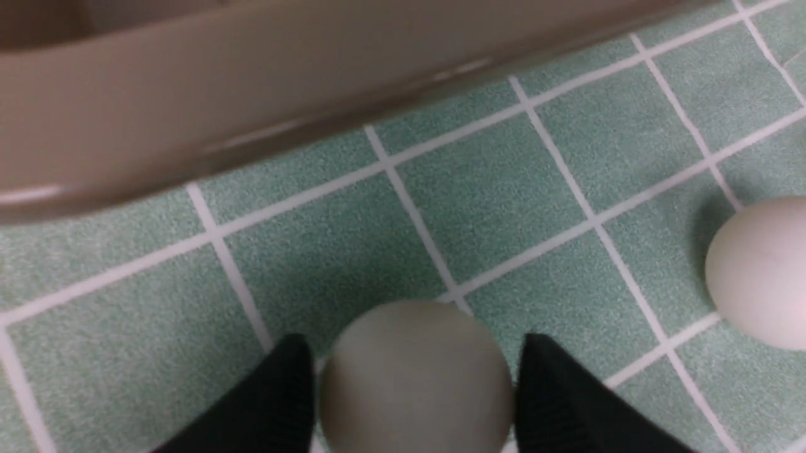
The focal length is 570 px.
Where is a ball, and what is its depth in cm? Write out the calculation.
Position in the image: (415, 387)
Edges: (321, 377), (510, 377)
Apparent size = 510 - 321 = 189 px
True size ~ 3.7 cm
Depth = focal length * true size / apparent size = 570 * 3.7 / 189 = 11.2 cm
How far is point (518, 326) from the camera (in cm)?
15.0
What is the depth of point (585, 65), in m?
0.18
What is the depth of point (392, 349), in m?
0.11
